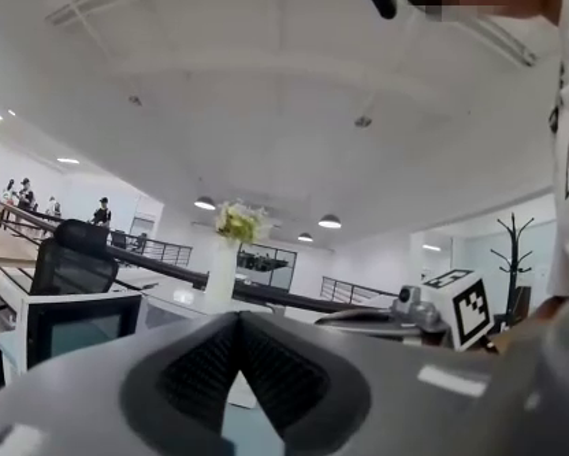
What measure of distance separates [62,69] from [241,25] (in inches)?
95.22

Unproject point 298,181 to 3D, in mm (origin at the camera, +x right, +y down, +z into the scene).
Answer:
(334, -1018, 4557)

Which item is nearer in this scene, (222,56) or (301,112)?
(222,56)

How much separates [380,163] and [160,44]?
3.952 m

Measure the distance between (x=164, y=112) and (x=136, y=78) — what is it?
30.37 inches

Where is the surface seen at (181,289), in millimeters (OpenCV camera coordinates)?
(-381, 243, 705)

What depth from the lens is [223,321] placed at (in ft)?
0.321

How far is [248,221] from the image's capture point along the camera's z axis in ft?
2.228

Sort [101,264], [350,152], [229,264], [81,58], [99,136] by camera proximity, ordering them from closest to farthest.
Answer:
[229,264], [101,264], [81,58], [99,136], [350,152]

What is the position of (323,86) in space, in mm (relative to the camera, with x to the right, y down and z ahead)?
(594, -1830, 2448)

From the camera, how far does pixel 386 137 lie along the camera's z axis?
3.103 m

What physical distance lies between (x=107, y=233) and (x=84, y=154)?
2719 mm

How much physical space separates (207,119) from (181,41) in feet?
4.494

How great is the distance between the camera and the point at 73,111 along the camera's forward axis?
5.382ft

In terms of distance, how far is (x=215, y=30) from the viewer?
1.722 meters

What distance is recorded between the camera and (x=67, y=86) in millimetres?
1402

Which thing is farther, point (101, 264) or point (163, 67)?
point (163, 67)

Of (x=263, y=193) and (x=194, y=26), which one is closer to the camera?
(x=194, y=26)

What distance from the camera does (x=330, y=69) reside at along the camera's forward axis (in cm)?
220.7

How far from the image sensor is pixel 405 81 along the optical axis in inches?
85.96

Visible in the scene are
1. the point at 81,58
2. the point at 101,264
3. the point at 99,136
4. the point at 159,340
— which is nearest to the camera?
the point at 159,340

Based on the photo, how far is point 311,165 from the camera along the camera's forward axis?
400.8cm

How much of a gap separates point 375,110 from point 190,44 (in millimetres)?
2621
